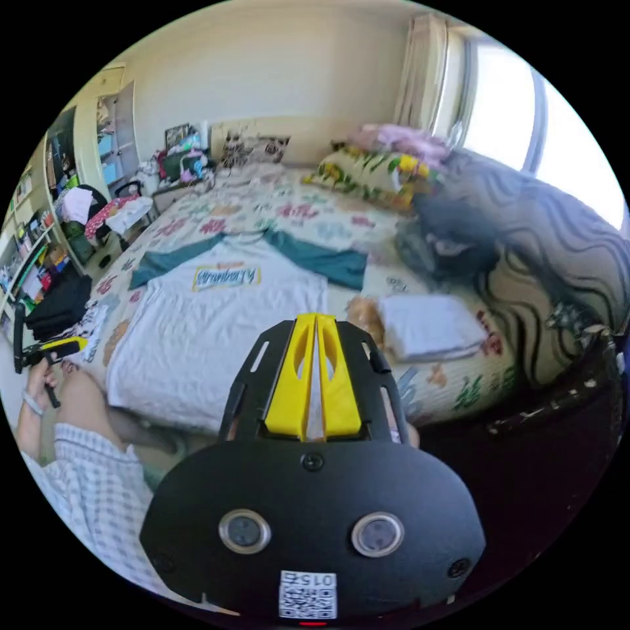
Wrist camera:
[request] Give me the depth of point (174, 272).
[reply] That's 21.3 in.
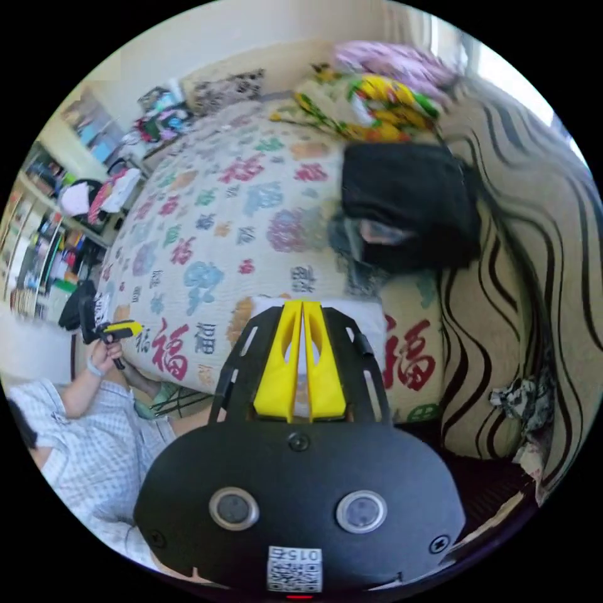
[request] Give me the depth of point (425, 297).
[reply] That's 18.2 in.
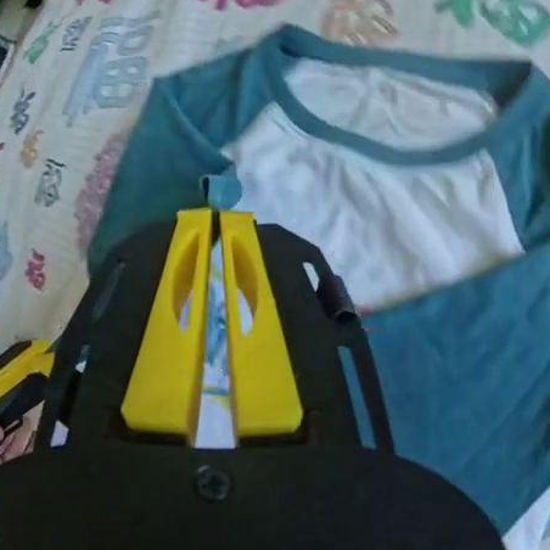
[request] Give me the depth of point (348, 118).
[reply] That's 10.2 in.
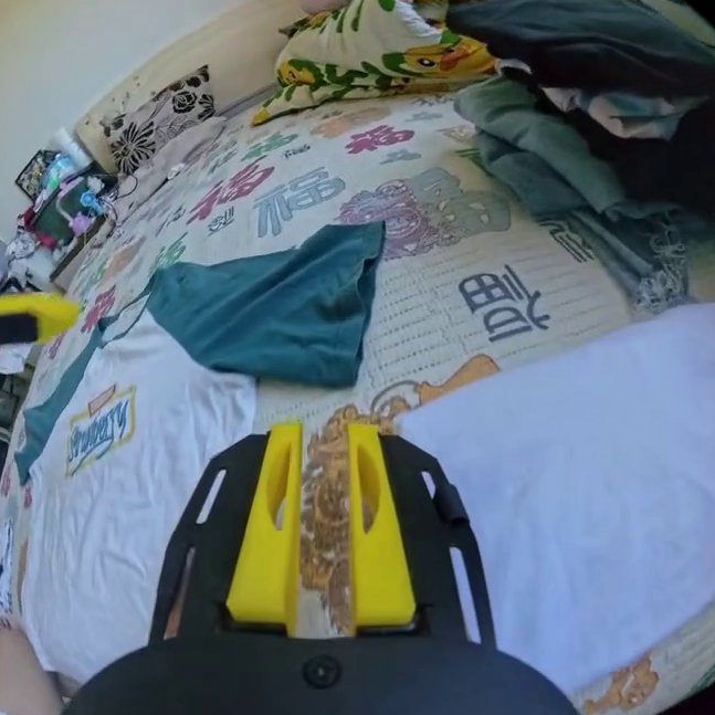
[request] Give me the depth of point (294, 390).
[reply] That's 10.8 in.
